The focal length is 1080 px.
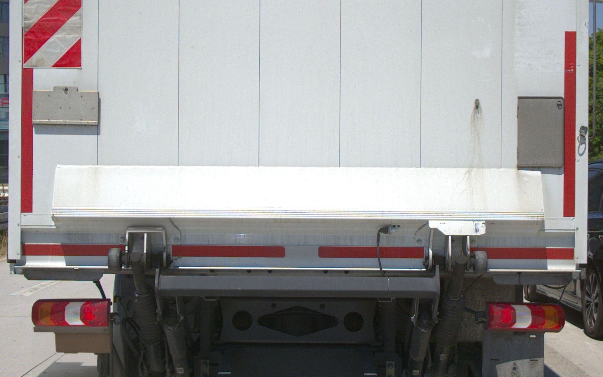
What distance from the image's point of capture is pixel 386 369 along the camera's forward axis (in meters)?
5.07

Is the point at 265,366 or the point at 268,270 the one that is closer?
the point at 268,270

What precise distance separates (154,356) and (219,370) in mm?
319

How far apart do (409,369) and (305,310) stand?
22.5 inches

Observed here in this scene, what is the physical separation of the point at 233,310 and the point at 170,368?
15.5 inches

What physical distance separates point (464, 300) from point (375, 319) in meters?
0.69

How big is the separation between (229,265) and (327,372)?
3.17ft

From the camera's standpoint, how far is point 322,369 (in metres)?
5.16

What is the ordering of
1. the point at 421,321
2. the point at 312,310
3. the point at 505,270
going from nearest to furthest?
the point at 505,270
the point at 312,310
the point at 421,321

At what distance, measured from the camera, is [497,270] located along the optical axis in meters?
4.63

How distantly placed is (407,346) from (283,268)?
0.82 metres

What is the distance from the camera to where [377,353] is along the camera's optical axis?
17.0 ft

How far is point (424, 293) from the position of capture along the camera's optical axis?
6929 millimetres

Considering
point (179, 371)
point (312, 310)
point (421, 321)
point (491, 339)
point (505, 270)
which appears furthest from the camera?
point (421, 321)

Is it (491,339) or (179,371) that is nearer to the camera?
(179,371)

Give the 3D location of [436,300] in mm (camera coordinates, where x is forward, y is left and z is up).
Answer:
(6255, -797, -669)

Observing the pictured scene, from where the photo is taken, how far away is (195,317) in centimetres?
691

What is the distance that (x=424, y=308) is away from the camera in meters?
6.97

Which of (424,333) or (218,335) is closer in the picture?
(218,335)

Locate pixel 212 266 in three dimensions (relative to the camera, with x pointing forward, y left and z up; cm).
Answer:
(464, 37, -35)

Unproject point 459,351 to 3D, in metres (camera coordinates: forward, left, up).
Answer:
(5.56, -0.83, -0.85)

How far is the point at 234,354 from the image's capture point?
525 cm

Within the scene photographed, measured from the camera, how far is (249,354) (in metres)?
5.27
